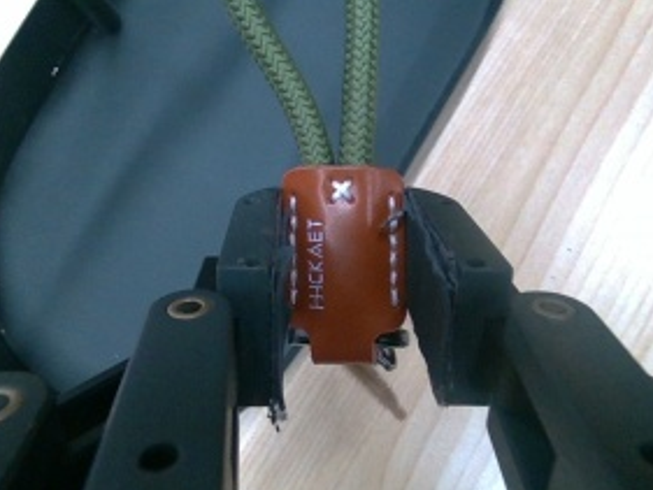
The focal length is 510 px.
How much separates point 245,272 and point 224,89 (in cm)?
15.8

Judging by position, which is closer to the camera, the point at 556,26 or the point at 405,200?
the point at 405,200

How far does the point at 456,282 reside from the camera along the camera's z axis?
0.079 metres

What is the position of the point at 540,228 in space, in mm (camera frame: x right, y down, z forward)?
(90, -7, 216)

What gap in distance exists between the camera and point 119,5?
21.7 cm

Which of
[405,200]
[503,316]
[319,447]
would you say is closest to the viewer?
[503,316]

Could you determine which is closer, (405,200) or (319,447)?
(405,200)

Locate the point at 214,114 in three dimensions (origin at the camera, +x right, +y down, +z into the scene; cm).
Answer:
(-4.8, -5.6, 21.6)

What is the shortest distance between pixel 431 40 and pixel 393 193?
0.144 metres

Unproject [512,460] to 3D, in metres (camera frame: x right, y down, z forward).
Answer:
(0.027, 0.032, 0.075)

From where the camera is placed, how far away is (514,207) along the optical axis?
216 millimetres

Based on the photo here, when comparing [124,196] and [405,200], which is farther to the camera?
[124,196]

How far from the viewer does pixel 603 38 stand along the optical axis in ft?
0.715

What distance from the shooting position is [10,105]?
0.658ft

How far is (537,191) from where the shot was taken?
0.216 m

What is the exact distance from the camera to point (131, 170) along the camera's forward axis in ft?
0.706

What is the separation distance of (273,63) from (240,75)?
0.394 feet

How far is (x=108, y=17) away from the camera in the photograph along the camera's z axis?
208mm

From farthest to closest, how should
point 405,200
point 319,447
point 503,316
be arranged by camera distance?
point 319,447
point 405,200
point 503,316

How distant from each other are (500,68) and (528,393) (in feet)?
0.601

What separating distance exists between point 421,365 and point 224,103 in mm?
140

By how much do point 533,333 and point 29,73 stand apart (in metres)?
0.216

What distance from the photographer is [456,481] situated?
214mm
